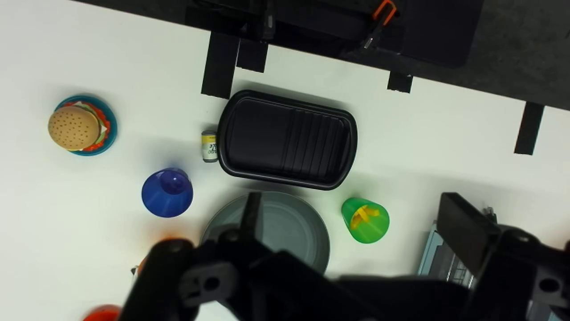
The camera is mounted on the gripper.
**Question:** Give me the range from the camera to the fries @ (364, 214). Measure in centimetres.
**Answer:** About 60.4 centimetres.

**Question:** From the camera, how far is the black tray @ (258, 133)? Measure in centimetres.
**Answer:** About 60.7 centimetres.

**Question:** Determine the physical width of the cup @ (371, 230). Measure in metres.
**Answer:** About 0.095 metres.

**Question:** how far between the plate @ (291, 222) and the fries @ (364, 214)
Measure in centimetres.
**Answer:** About 14.2 centimetres.

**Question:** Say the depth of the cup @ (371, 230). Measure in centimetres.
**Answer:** About 59.8 centimetres.

